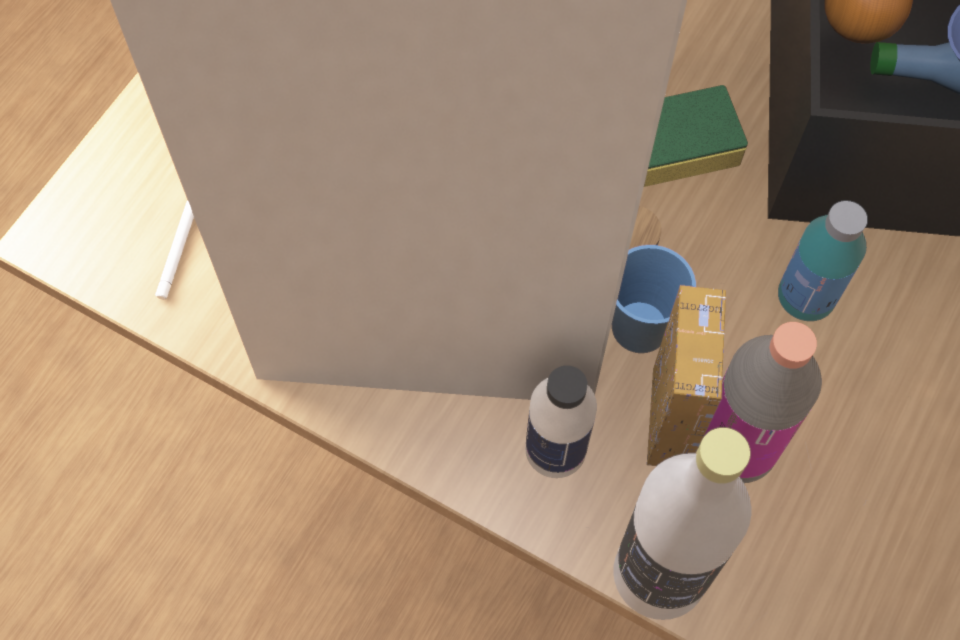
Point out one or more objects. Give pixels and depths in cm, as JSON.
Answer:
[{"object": "box", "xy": [687, 374], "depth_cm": 97.3}]

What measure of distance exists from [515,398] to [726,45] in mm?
423

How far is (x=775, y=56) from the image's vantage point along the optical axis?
1258 millimetres

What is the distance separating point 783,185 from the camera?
1162mm

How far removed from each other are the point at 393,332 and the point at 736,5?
533 mm

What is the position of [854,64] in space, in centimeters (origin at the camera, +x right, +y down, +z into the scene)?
(36.1, -24.6, 128.4)

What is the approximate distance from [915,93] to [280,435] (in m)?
0.915

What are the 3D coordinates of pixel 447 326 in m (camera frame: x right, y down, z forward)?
(-0.025, 0.005, 1.015)

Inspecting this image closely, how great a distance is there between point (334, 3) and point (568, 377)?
15.98 inches

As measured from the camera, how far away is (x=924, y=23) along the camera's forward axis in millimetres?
1305

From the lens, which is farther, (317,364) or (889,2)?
(889,2)

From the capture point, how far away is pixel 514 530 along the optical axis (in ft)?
3.587

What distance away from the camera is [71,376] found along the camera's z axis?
1794 mm

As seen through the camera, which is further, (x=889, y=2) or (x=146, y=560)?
(x=146, y=560)

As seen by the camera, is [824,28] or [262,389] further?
[824,28]

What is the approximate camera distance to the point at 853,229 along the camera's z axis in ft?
3.451

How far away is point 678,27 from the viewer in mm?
672

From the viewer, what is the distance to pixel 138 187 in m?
1.225
